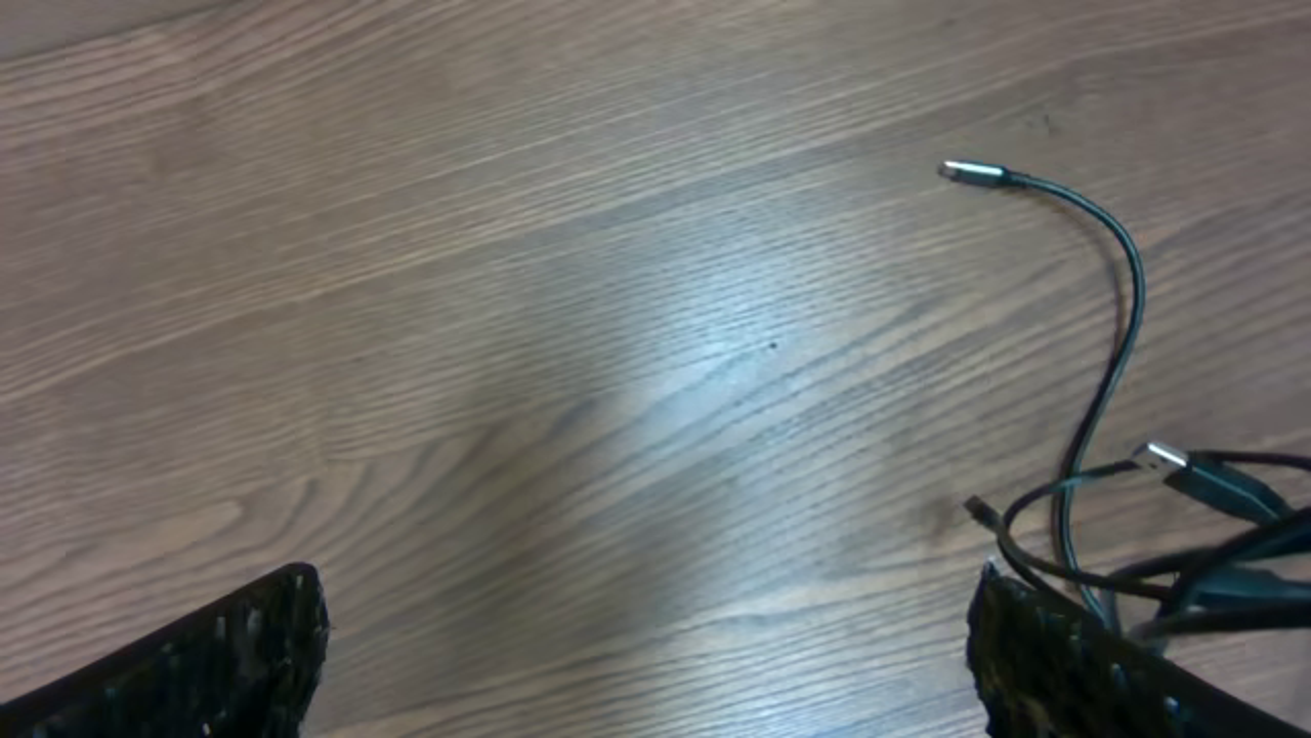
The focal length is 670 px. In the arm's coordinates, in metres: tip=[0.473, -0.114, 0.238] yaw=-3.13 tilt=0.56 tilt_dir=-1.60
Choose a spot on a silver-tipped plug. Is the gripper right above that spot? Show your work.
Silver-tipped plug: pixel (986, 175)
Where the gripper would land: (641, 484)
Error right in the image ≈ 0.179 m
Error up in the image ≈ 0.163 m
Image right, in the arm's axes = (cos(yaw), sin(yaw)) = (cos(-3.13), sin(-3.13)) = (-1.000, -0.012)
Image up, in the arm's axes = (-sin(yaw), cos(yaw)) = (0.012, -1.000)
Move = error right × image right + error up × image up = 0.179 × (-1.000, -0.012) + 0.163 × (0.012, -1.000) = (-0.177, -0.165) m
Target = tip + move = (0.473, -0.114) + (-0.177, -0.165) = (0.296, -0.279) m
Length of the move = √((-0.177)² + (-0.165)²) = 0.242 m
Lined up (within 0.02 m)? 0.242 ≥ 0.02, so no
